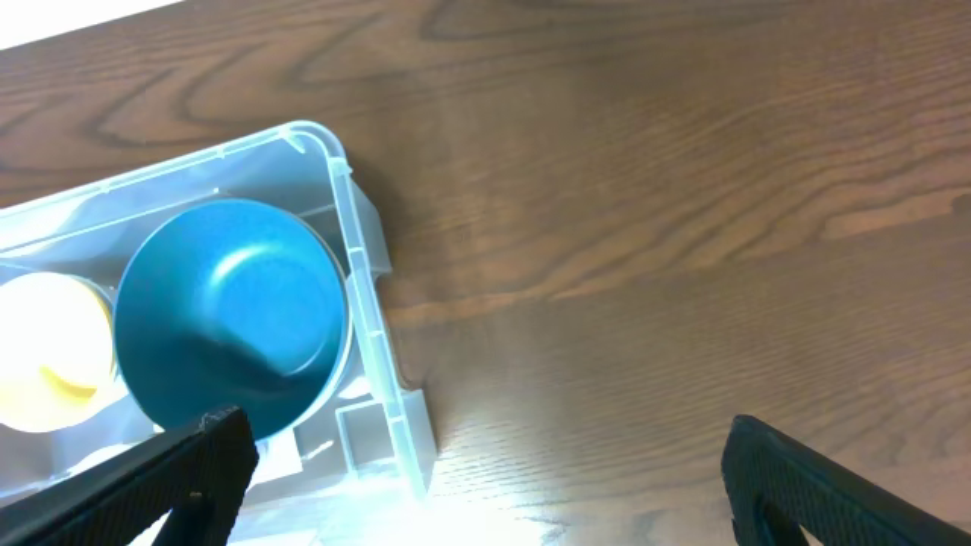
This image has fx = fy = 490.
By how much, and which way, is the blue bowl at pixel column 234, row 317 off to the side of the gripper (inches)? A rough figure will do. Left 8 inches
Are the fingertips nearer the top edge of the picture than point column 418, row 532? Yes
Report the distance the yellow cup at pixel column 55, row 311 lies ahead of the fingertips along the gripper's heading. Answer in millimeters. 259 millimeters
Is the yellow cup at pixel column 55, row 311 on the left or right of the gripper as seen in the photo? Left
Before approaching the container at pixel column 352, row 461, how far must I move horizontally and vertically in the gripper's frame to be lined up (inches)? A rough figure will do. Left 4 inches, down 10 inches
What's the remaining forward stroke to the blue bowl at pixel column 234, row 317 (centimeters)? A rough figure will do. 27 centimeters
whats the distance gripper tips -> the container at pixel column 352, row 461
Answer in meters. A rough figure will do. 0.36 meters
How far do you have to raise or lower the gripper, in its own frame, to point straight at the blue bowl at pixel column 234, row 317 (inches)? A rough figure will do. Down 5 inches
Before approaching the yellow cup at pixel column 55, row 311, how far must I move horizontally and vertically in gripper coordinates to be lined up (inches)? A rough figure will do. Left 13 inches, down 5 inches
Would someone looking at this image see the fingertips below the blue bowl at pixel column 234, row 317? Yes
